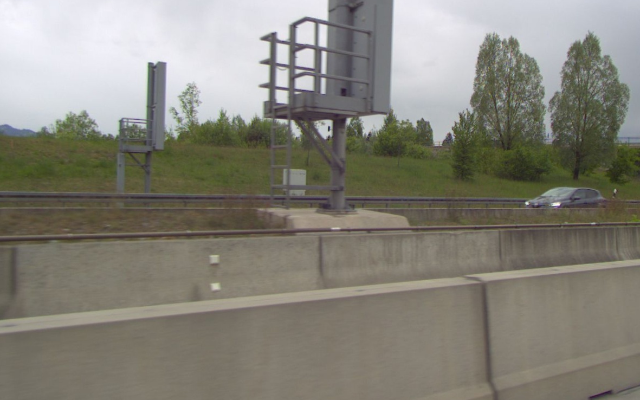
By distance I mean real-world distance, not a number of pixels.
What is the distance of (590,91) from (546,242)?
162ft

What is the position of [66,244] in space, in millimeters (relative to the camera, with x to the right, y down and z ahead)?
(-2622, 440, 5705)

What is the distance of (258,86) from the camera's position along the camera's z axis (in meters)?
8.22

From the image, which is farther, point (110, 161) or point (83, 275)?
point (110, 161)

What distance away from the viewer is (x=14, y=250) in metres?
5.43

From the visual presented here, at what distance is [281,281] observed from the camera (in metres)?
6.83

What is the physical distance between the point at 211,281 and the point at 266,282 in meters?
0.72

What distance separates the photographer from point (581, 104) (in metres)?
51.2

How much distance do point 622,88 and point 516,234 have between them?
5126cm

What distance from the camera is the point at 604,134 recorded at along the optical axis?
51.9m

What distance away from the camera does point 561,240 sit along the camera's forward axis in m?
9.76

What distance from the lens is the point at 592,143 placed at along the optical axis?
2001 inches

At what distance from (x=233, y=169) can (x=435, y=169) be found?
22.0 m

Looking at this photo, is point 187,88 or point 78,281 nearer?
point 78,281

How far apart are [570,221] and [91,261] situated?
9209 millimetres

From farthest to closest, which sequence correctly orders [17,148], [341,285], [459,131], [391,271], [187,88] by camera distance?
[187,88], [459,131], [17,148], [391,271], [341,285]

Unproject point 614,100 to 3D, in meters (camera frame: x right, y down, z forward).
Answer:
(29.75, -9.67, 52.22)

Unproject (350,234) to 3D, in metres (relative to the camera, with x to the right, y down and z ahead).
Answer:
(0.43, 0.47, 7.41)

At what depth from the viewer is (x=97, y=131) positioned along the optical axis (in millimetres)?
36727

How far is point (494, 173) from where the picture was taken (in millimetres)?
47446

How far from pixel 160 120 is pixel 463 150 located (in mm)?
27944

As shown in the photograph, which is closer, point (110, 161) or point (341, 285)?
point (341, 285)

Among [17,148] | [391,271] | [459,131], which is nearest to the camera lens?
[391,271]
